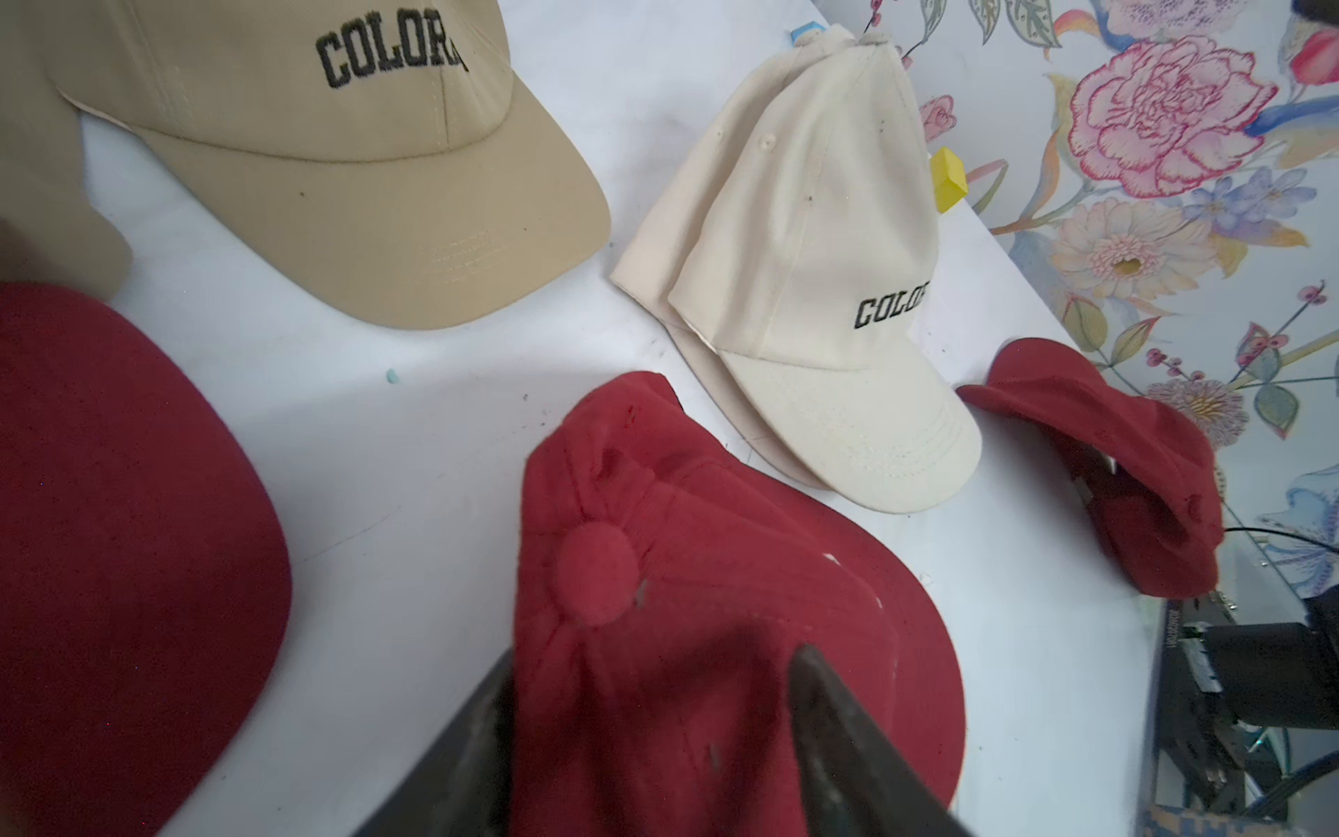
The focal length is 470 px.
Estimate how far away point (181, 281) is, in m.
0.16
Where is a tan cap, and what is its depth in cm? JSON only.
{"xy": [802, 286], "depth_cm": 22.2}
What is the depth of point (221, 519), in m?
0.12
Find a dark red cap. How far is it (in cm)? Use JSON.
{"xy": [1034, 385], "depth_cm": 35.0}
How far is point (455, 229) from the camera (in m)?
0.21
